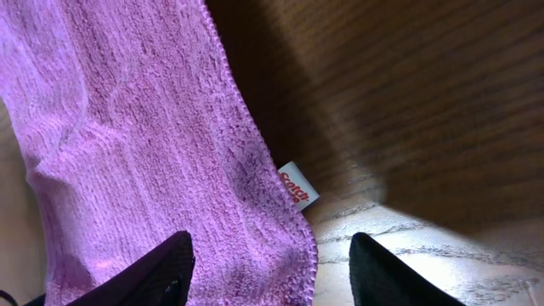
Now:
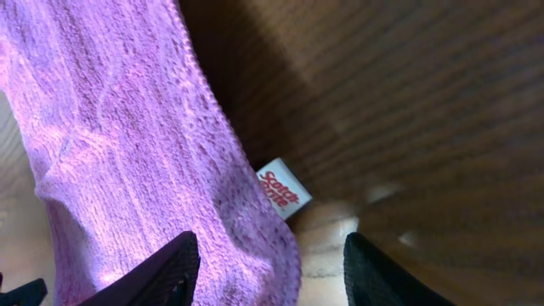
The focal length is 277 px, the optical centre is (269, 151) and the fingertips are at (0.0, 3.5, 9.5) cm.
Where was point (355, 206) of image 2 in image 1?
[357, 205]
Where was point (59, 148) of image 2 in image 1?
[57, 136]
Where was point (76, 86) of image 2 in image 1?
[88, 79]
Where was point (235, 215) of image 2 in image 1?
[258, 210]
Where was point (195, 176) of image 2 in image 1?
[210, 172]
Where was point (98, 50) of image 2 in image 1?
[111, 46]
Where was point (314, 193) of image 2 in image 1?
[322, 192]
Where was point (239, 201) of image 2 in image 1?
[263, 199]
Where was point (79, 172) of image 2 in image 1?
[80, 161]
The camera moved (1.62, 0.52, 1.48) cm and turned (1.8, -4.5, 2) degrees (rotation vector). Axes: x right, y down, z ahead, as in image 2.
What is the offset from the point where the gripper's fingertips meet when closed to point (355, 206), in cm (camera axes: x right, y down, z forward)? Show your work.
In image 1: (357, 205)
Lens distortion: small
Without the rotation = (357, 205) rotated by (-1.8, 4.5, -2) degrees = (384, 212)
Disparity in x = 384 - 355 = 29 px
Pixels from centre = 384 - 269 = 115 px
Depth = (focal length * move right - pixels from centre * move ahead) / disparity = (277 * 1.62 - 115 * 1.48) / 29 = (448.74 - 170.2) / 29 = 278.54 / 29 = 9.6 cm
Right of the camera = (x - centre x) * depth / focal length = (355 - 269) * 9.6 / 277 = 3.0 cm
Down from the camera = (y - centre y) * depth / focal length = (206 - 151) * 9.6 / 277 = 1.9 cm
From the fingertips = (right, down, depth) - fingertips = (3.0, 1.9, 9.6) - (0.0, 3.5, 9.5) = (3.0, -1.6, 0.1) cm
Would the fingertips close on that exact spot? maybe
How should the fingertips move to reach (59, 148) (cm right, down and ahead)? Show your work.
In image 1: (57, 136)
Lens distortion: small
Without the rotation = (57, 136) rotated by (-1.8, 4.5, -2) degrees = (90, 152)
Disparity in x = 90 - 59 = 31 px
Pixels from centre = 90 - 269 = -179 px
Depth = (focal length * move right - pixels from centre * move ahead) / disparity = (277 * 1.62 - (-179) * 1.48) / 31 = (448.74 - (-264.92)) / 31 = 713.66 / 31 = 23.0 cm
Right of the camera: about -17.7 cm
Down from the camera: about -0.3 cm
From the fingertips = (right, down, depth) - fingertips = (-17.7, -0.3, 23.0) - (0.0, 3.5, 9.5) = (-17.7, -3.8, 13.5) cm
Would the fingertips close on that exact spot? no
